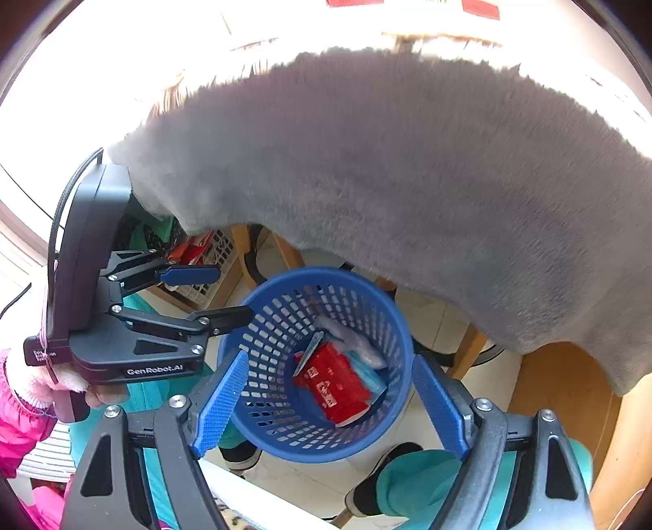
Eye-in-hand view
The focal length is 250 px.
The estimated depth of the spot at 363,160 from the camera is 12.5 cm.
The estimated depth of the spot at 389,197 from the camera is 14.2 cm.
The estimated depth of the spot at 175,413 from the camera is 6.1 cm.
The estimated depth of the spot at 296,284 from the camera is 35.8 cm.
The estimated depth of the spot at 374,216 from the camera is 16.6 cm.
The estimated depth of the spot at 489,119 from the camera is 6.5 cm.
